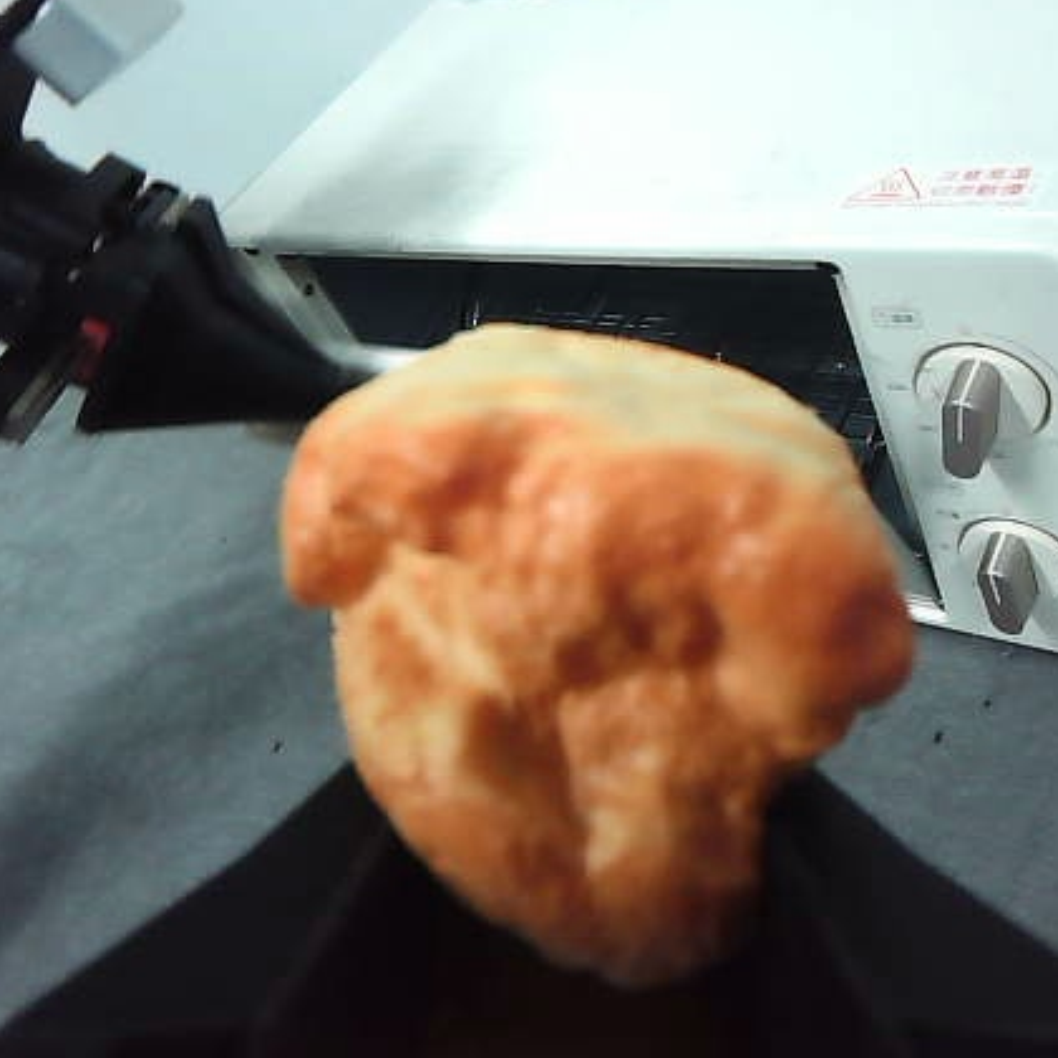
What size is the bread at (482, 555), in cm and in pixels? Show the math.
Real size ≈ 4.4 cm
Edges: (304, 439), (804, 765)
Size in the image = √((804 − 304)² + (765 − 439)²) = 597 px
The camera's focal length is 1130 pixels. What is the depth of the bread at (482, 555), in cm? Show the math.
Depth = focal length × real size ÷ size in the image = 1130 × 4.4 ÷ 597 = 8.3 cm
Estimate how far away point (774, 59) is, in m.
0.39
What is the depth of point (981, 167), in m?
0.30
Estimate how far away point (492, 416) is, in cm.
8.3
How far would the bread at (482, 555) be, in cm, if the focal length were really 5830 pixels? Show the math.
Depth = focal length × real size ÷ size in the image = 5830 × 4.4 ÷ 597 = 43.0 cm
